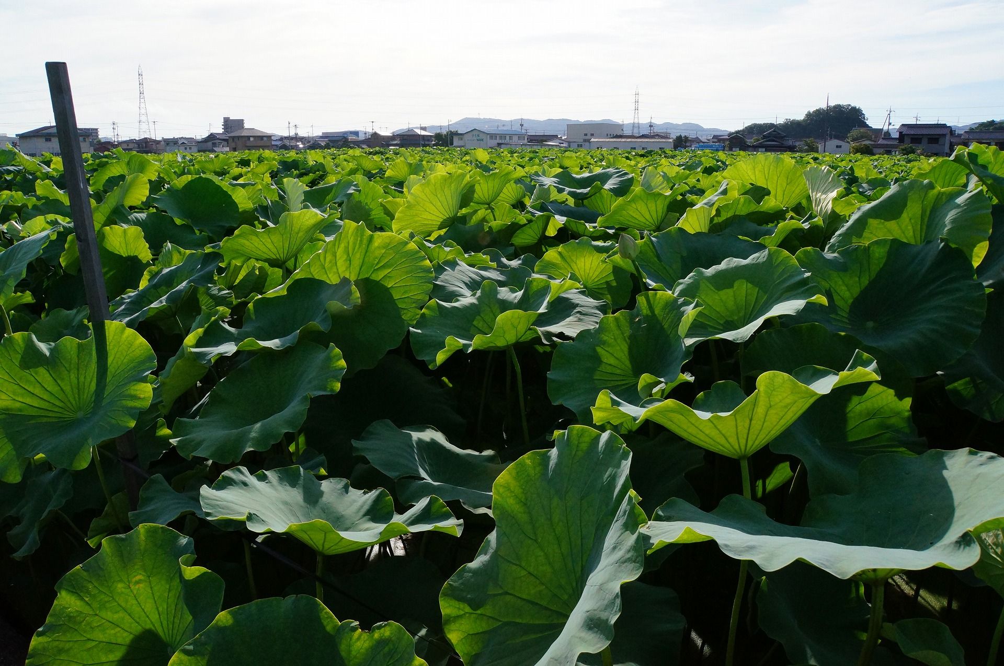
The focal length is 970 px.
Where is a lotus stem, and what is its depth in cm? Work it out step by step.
Location: (519, 393)
Opposite edges: (511, 347), (528, 443)
Size in the image = √((528 - 511)² + (443 - 347)²) = 97 px
Actual size ≈ 26.0 cm
Depth = focal length · actual size / size in the image = 970 · 26.0 / 97 = 260.0 cm
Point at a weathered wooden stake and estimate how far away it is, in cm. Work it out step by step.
Location: (88, 249)
Opposite edges: (54, 62), (133, 507)
Size in the image = √((133 - 54)² + (507 - 62)²) = 452 px
Actual size ≈ 120.1 cm
Depth = focal length · actual size / size in the image = 970 · 120.1 / 452 = 257.7 cm
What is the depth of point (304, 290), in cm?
258.6
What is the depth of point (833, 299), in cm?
255.3
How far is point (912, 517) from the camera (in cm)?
238.4
